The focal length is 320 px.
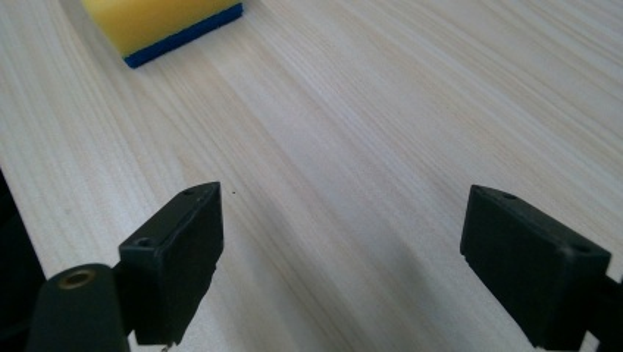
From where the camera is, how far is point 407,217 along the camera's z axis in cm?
12.9

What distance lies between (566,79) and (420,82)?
0.223ft

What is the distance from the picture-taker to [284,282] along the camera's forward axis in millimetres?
123

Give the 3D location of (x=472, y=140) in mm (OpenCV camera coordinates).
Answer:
(71, -16, 141)

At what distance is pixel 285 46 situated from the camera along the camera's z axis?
0.167 m

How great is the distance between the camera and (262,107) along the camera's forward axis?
153 mm

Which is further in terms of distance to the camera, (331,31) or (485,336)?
(331,31)

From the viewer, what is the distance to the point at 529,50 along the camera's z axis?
158 millimetres

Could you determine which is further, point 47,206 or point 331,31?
point 331,31

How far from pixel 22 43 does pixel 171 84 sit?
3.71 inches

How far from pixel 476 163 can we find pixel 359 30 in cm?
9.1

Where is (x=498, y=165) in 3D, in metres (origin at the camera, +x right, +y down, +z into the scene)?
(0.080, -0.005, 0.136)

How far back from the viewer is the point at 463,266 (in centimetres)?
12.1

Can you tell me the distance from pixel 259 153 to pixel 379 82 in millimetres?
67

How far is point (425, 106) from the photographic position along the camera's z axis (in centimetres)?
14.9

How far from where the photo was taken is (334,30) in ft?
0.555

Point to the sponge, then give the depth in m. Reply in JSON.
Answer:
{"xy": [157, 22], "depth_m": 0.156}
